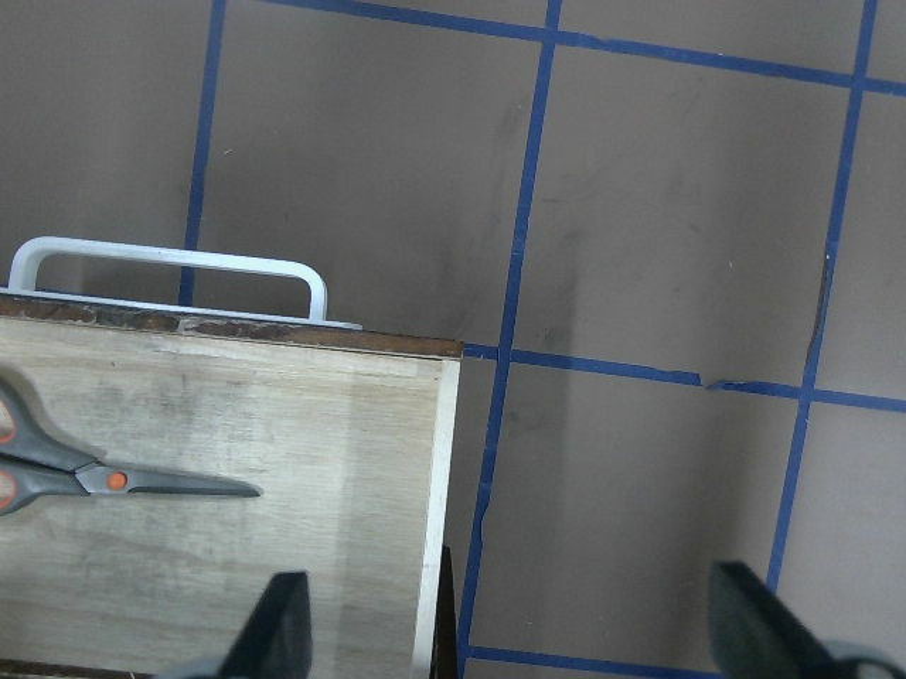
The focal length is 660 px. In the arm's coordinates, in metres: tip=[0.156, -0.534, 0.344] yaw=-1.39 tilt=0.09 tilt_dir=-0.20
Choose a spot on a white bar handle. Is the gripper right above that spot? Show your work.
White bar handle: pixel (36, 251)
Where the gripper would land: (461, 408)
Error right in the picture ≈ -0.228 m
Error up in the picture ≈ 0.107 m
Picture right, in the arm's axes = (cos(yaw), sin(yaw)) = (cos(-1.39), sin(-1.39)) = (0.180, -0.984)
Picture up, in the arm's axes = (-sin(yaw), cos(yaw)) = (0.984, 0.180)
Move = error right × picture right + error up × picture up = -0.228 × (0.180, -0.984) + 0.107 × (0.984, 0.180) = (0.064, 0.244) m
Target = tip + move = (0.156, -0.534) + (0.064, 0.244) = (0.220, -0.290) m
Length of the move = √(0.064² + 0.244²) = 0.252 m
Lined up (within 0.02 m)? 0.252 ≥ 0.02, so no
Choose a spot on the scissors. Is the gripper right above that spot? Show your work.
Scissors: pixel (38, 466)
Where the gripper would land: (461, 408)
Error right in the picture ≈ -0.245 m
Error up in the picture ≈ -0.012 m
Picture right, in the arm's axes = (cos(yaw), sin(yaw)) = (cos(-1.39), sin(-1.39)) = (0.180, -0.984)
Picture up, in the arm's axes = (-sin(yaw), cos(yaw)) = (0.984, 0.180)
Move = error right × picture right + error up × picture up = -0.245 × (0.180, -0.984) + (-0.012) × (0.984, 0.180) = (-0.056, 0.239) m
Target = tip + move = (0.156, -0.534) + (-0.056, 0.239) = (0.100, -0.295) m
Length of the move = √((-0.056)² + 0.239²) = 0.245 m
Lined up (within 0.02 m)? 0.245 ≥ 0.02, so no
